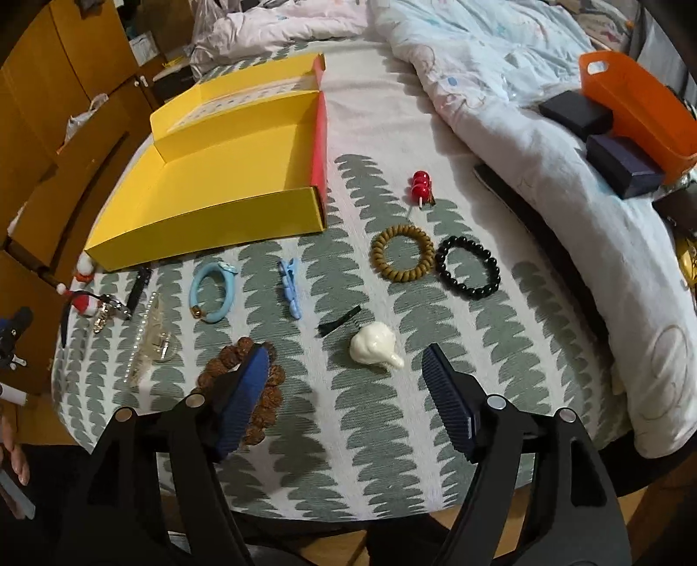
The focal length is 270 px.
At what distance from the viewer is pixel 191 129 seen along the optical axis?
36.3 cm

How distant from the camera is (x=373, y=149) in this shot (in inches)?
12.93

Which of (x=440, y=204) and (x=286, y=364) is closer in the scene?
(x=286, y=364)

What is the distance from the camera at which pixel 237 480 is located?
17.1 centimetres

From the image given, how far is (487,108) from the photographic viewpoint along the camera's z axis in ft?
0.890

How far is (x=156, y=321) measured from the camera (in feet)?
0.768

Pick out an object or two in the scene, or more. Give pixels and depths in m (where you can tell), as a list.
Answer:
- blue bangle (214, 291)
- orange basket (641, 113)
- blue clip (290, 292): 0.228 m
- brown bracelet (403, 259)
- black bead bracelet (468, 272)
- open yellow box (209, 174): 0.340 m

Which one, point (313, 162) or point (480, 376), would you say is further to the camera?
point (313, 162)

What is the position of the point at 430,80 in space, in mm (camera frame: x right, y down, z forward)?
(151, -352, 362)

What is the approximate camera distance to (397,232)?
249 millimetres

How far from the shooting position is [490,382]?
0.182 m

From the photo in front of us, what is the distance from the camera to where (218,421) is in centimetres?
6.7

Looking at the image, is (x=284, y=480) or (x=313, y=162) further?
(x=313, y=162)

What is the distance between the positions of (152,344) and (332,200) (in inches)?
9.47

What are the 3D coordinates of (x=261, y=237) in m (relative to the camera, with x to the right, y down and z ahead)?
(-0.082, -0.041, 0.254)

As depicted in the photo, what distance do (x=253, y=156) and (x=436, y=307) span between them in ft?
1.037

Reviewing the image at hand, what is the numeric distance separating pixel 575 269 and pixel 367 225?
0.251 m

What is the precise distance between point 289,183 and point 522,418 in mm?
305
